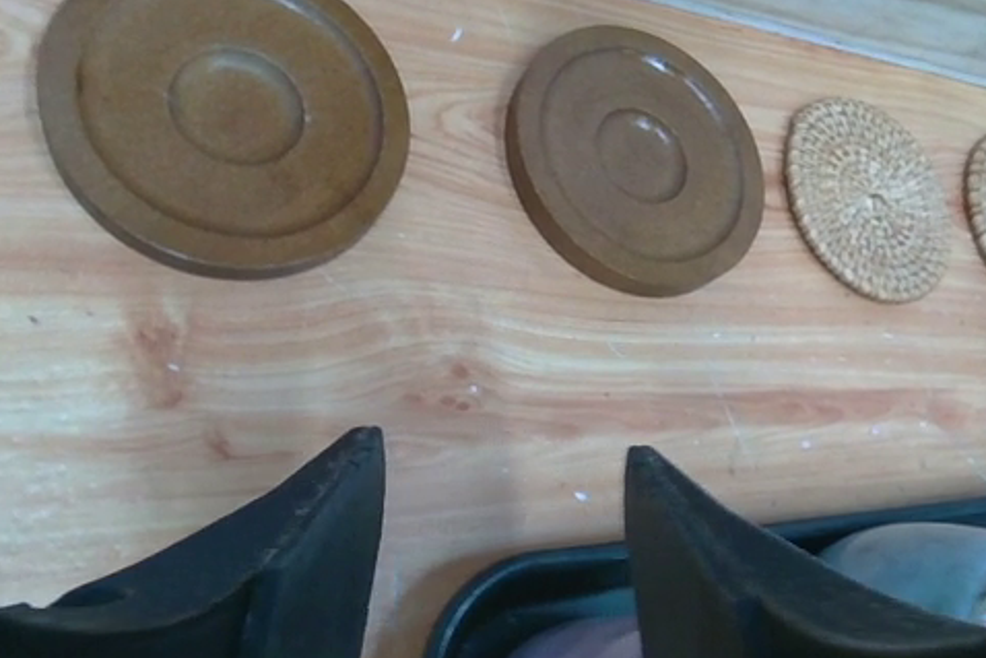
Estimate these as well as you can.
The gripper tips — how far from the tan woven coaster at (x=867, y=196)?
A: 11.0 inches B: 19.6 inches
A: 11.0 inches
The gripper tips — how far from the dark brown coaster at (x=225, y=114)?
A: 10.7 inches B: 6.3 inches
B: 6.3 inches
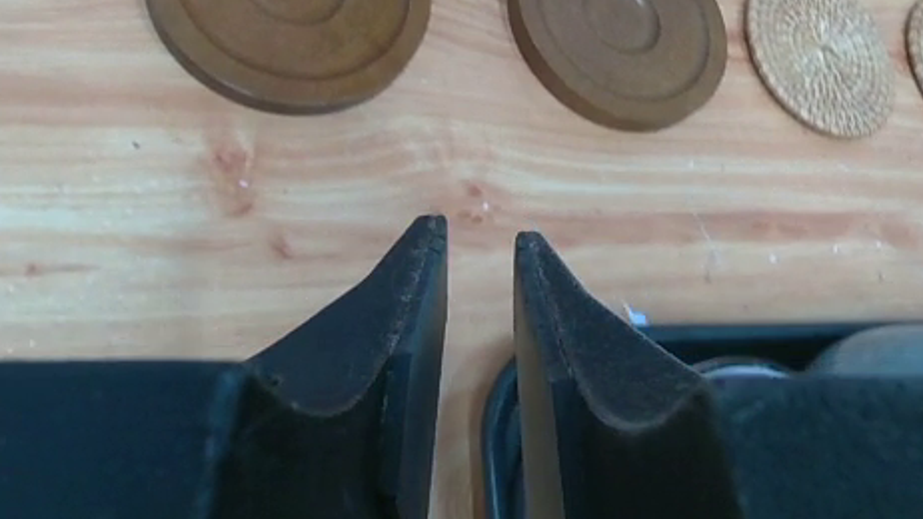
The gripper tips — how far from the tan woven coaster at (x=818, y=50)?
A: 12.5 inches B: 7.3 inches
A: 12.5 inches
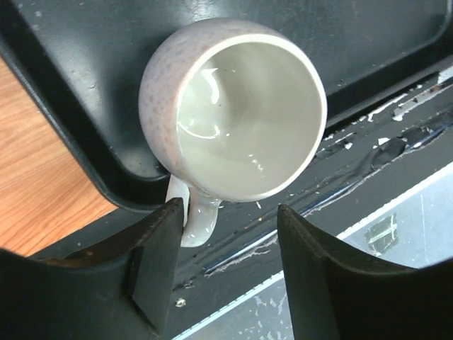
The gripper tips — how far from the cream-white cup at (x=233, y=104)?
A: 5.5 inches B: 3.2 inches
B: 3.2 inches
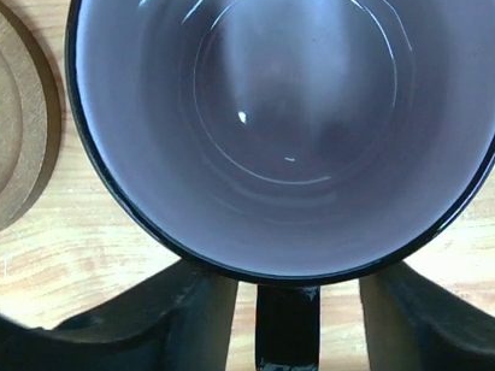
The gripper tips — how far from the purple mug at (x=294, y=62)?
A: 4.9 inches B: 2.2 inches C: 3.3 inches D: 1.4 inches
B: 2.2 inches
